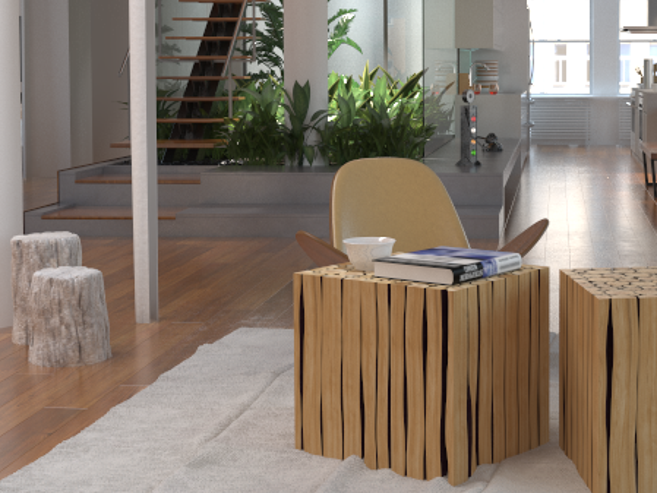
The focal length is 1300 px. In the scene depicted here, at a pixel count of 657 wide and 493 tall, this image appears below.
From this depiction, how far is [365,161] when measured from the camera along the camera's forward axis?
5116 mm

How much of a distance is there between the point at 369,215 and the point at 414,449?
1.65 meters

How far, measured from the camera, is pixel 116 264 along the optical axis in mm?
7475

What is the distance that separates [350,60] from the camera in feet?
45.5

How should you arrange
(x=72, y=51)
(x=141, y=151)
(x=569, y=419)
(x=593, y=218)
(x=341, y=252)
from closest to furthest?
(x=569, y=419), (x=341, y=252), (x=141, y=151), (x=593, y=218), (x=72, y=51)

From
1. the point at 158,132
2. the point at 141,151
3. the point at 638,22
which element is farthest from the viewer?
the point at 638,22

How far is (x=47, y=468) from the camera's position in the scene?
3730 millimetres

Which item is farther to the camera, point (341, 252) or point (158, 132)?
point (158, 132)

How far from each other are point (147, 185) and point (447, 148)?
6.10 metres

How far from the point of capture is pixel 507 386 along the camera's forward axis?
3.60 meters

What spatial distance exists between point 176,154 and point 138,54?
15.5 feet

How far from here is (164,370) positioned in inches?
191

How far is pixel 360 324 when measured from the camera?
3581 millimetres

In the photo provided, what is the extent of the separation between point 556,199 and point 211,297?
490 centimetres

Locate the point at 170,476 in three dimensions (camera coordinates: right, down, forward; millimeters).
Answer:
(-406, 597, 3552)

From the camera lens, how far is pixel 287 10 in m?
9.56

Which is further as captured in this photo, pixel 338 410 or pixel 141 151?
pixel 141 151

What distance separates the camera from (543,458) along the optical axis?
11.9 feet

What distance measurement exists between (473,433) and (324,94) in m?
6.38

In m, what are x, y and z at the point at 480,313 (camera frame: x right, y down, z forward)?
(0.41, 0.18, 3.47)

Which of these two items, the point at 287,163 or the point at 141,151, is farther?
the point at 287,163

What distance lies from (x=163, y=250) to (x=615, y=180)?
5.69 meters

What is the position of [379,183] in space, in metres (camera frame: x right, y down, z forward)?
(0.20, -0.25, 5.10)
